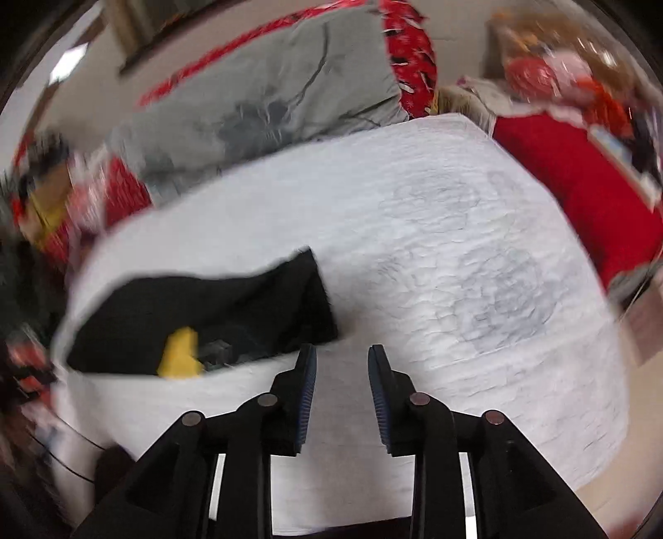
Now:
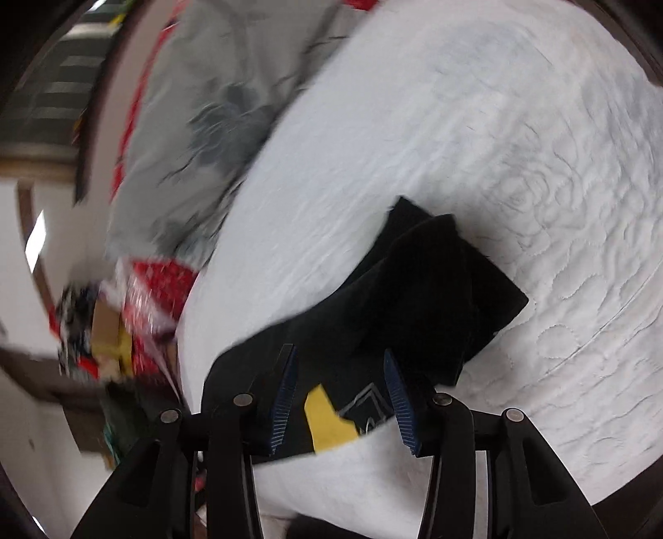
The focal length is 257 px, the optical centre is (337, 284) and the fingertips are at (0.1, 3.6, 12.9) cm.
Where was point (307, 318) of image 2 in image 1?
[211, 283]
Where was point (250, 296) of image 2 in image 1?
[178, 248]
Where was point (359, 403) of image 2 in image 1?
[208, 349]
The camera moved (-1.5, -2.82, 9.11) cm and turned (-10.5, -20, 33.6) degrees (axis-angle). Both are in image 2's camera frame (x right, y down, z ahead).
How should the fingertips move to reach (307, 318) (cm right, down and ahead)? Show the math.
Same point in image 1: (211, 283)
Lens distortion: too large to triangulate
Estimated depth ≈ 22.1 cm
Right of the camera = (x - centre x) · depth / focal length = (307 - 337) · 22.1 / 257 = -2.6 cm
Down from the camera = (y - centre y) · depth / focal length = (318 - 284) · 22.1 / 257 = 2.9 cm
Offset = (right, down, depth) - fingertips = (-2.6, 2.9, 22.1) - (0.1, 3.6, 12.9) = (-2.7, -0.7, 9.2) cm
Between the fingers? no
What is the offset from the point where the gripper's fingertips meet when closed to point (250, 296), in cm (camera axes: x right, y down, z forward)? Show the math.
Same point in image 1: (178, 248)
Lens distortion: too large to triangulate
Estimated depth ≈ 30.7 cm
Right of the camera ≈ -10.8 cm
Down from the camera ≈ 1.4 cm
Offset = (right, down, depth) - fingertips = (-10.8, 1.4, 30.7) - (0.1, 3.6, 12.9) = (-10.9, -2.2, 17.8) cm
Between the fingers? no
